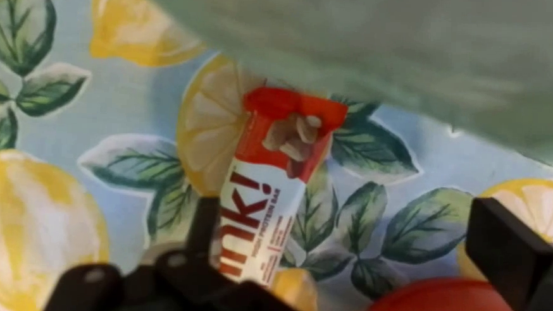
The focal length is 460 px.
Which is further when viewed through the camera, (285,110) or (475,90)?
(475,90)

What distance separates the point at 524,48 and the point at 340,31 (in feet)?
0.29

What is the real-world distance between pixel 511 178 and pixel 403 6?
100 millimetres

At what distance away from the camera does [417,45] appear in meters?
0.23

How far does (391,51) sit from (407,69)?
0.46 inches

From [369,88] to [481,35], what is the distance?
0.195 feet

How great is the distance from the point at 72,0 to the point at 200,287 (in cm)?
16.9

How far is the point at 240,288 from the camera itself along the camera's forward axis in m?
0.10

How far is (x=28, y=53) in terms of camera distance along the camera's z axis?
0.21 m

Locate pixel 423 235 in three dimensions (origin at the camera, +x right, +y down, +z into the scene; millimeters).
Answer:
(72, 39, 231)

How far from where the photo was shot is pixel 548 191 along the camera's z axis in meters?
0.23

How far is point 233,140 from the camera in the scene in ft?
0.73

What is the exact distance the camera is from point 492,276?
0.482 feet

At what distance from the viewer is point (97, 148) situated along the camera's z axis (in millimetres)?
216

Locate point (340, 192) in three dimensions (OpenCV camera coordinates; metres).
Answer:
(0.031, 0.018, 0.227)

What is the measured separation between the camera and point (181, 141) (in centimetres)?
21.9

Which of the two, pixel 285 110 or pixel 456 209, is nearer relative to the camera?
pixel 285 110

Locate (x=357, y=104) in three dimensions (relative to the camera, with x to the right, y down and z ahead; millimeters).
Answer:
(39, -25, 226)

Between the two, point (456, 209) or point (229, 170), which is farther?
point (456, 209)

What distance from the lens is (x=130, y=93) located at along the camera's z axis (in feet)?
0.71
